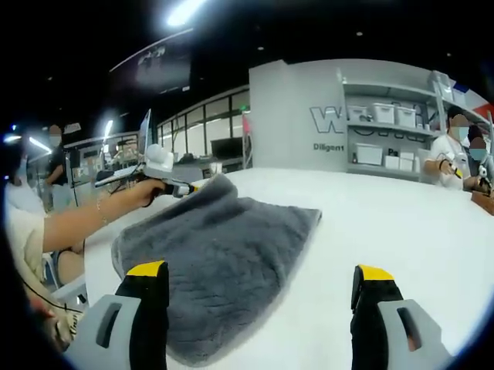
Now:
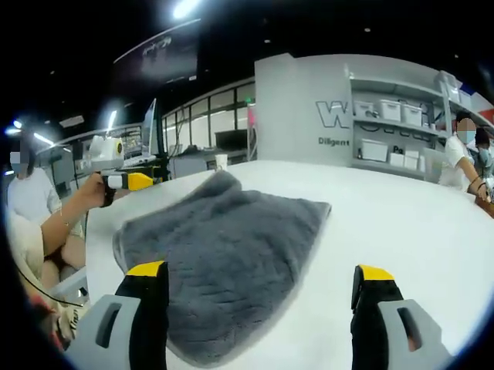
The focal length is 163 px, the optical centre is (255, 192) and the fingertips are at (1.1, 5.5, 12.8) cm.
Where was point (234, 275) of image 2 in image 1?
[223, 281]
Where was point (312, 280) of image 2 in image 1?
[301, 285]
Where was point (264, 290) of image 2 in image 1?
[250, 295]
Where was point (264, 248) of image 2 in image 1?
[252, 255]
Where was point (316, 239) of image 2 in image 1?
[304, 245]
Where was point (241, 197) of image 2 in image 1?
[235, 204]
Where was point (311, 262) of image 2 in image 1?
[299, 268]
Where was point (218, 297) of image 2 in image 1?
[207, 301]
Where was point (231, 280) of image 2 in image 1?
[220, 286]
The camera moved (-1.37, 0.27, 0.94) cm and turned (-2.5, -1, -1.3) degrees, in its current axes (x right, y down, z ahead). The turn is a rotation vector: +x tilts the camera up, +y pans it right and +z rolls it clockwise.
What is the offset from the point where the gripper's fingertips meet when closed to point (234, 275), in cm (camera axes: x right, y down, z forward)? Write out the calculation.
In image 1: (223, 281)
Lens distortion: too large to triangulate
Depth by eye ≈ 17.2 cm
Right of the camera ≈ -2.5 cm
Down from the camera ≈ 9.8 cm
Offset = (right, down, depth) - fingertips = (-2.5, 9.8, 17.2) - (1.1, 5.5, 12.8) = (-3.6, 4.3, 4.4) cm
Would closing now pinch that exact spot? no
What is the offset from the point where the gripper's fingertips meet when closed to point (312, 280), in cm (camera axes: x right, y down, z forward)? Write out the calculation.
In image 1: (301, 285)
Lens distortion: too large to triangulate
Depth by eye ≈ 16.0 cm
Right of the camera ≈ 6.6 cm
Down from the camera ≈ 10.3 cm
Offset = (right, down, depth) - fingertips = (6.6, 10.3, 16.0) - (1.1, 5.5, 12.8) = (5.5, 4.8, 3.2) cm
Would closing now pinch that exact spot? no
